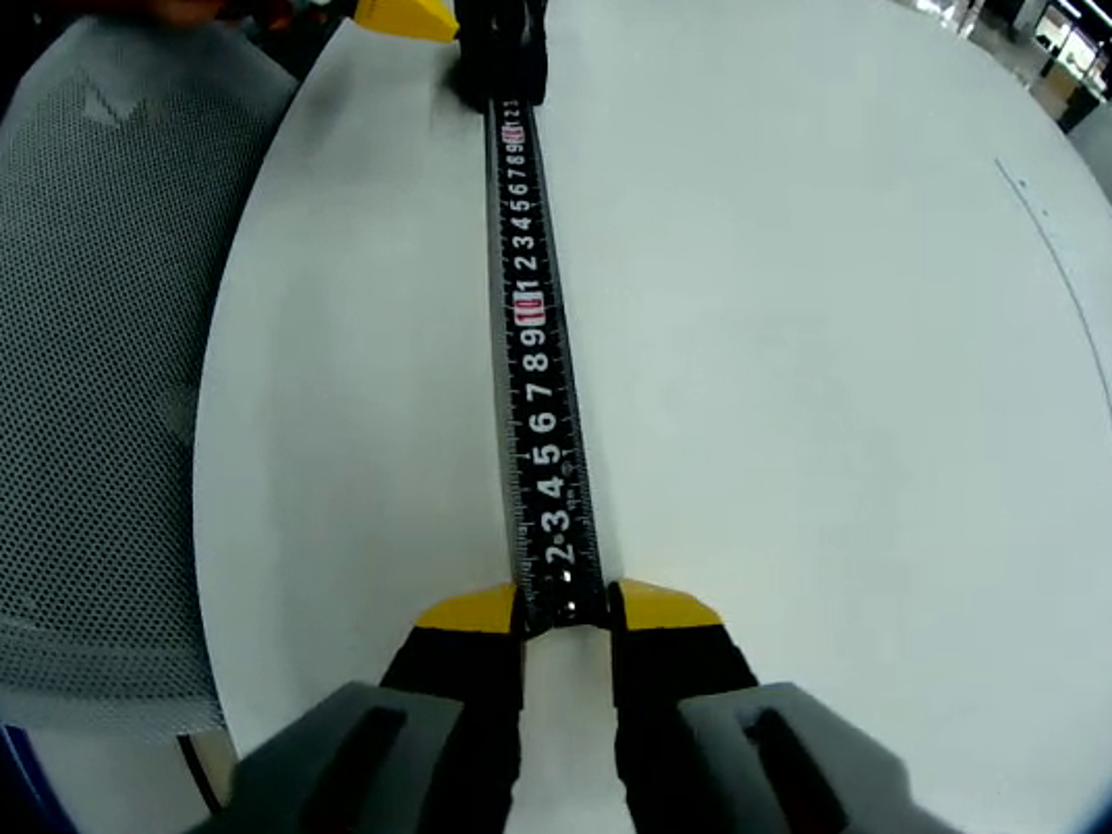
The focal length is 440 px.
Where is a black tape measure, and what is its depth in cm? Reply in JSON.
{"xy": [548, 496], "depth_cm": 11.7}
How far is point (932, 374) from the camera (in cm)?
14.4
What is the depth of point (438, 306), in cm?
16.2
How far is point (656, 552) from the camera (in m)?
0.129
